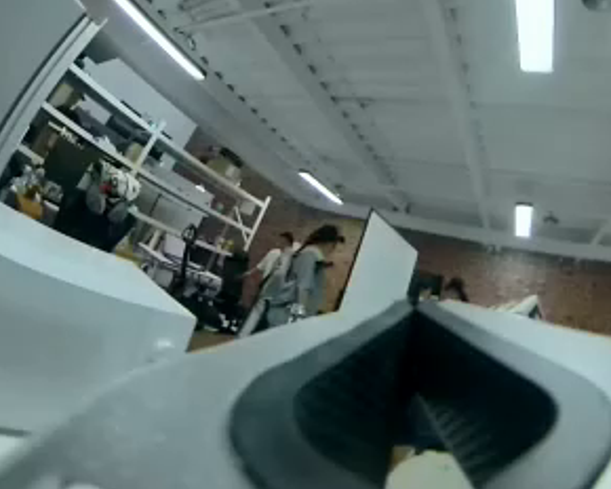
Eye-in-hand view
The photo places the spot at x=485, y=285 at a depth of 4.2m.
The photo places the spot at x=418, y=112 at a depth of 2.6m.
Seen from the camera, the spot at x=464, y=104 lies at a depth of 2.0m.
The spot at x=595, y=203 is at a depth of 2.8m.
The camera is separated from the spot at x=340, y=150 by 4.1m.
